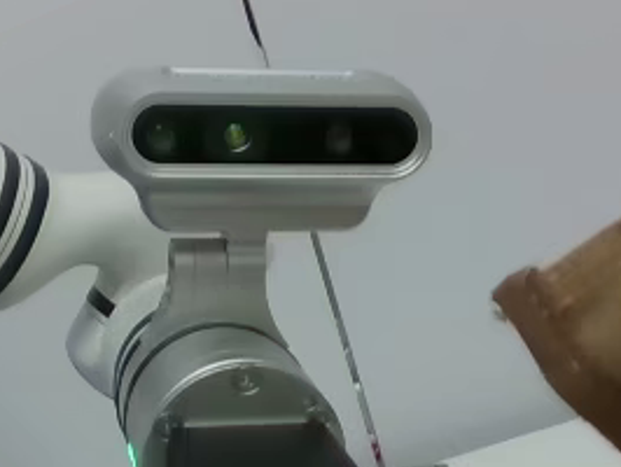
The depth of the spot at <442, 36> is eighty-four centimetres.
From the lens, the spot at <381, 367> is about eighty-five centimetres away.
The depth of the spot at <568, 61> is eighty-five centimetres.
